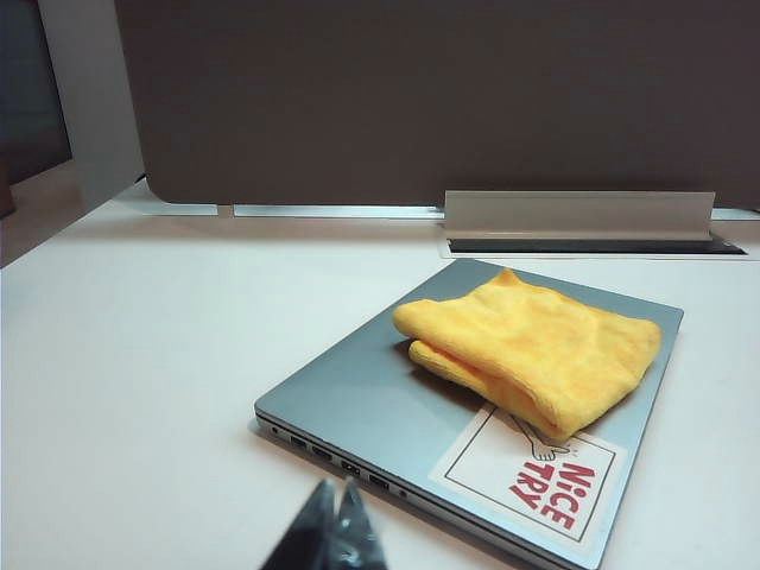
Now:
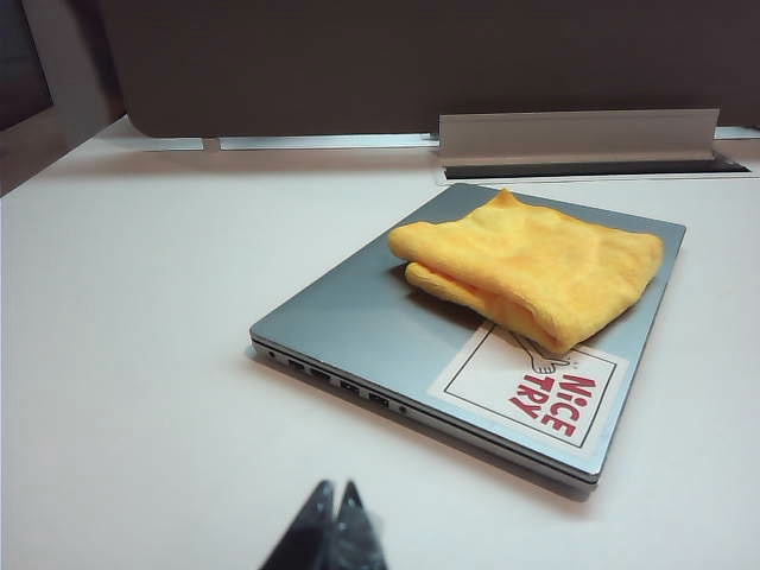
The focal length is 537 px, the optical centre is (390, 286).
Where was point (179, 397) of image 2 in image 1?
[181, 471]
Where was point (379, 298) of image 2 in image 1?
[382, 375]
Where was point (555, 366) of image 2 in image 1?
[554, 453]
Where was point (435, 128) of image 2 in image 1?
[440, 202]
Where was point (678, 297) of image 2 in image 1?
[677, 382]
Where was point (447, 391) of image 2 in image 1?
[447, 476]
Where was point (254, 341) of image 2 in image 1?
[258, 416]
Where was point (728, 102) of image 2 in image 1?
[727, 186]
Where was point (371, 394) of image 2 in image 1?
[371, 476]
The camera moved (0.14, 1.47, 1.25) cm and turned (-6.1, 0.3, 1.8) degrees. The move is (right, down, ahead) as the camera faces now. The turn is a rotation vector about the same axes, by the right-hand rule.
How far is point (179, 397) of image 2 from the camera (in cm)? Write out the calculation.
In image 1: (181, 471)
Lens distortion: small
Without the rotation = (181, 471) rotated by (6.1, -0.3, -1.8) degrees = (189, 416)
Disparity in y = 416 − 397 = 19 px
Pixels from centre = 416 − 286 = 130 px
Depth = (focal length × move down − pixels from centre × move ahead) ÷ disparity = (537 × 1.47 − 130 × 1.25) ÷ 19 = (789.39 − 162.5) ÷ 19 = 626.89 ÷ 19 = 33.0 cm
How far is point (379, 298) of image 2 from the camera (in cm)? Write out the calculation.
In image 1: (382, 375)
Lens distortion: small
Without the rotation = (382, 375) rotated by (6.1, -0.3, -1.8) degrees = (381, 317)
Disparity in y = 317 − 298 = 19 px
Pixels from centre = 317 − 286 = 31 px
Depth = (focal length × move down − pixels from centre × move ahead) ÷ disparity = (537 × 1.47 − 31 × 1.25) ÷ 19 = (789.39 − 38.75) ÷ 19 = 750.64 ÷ 19 = 39.5 cm
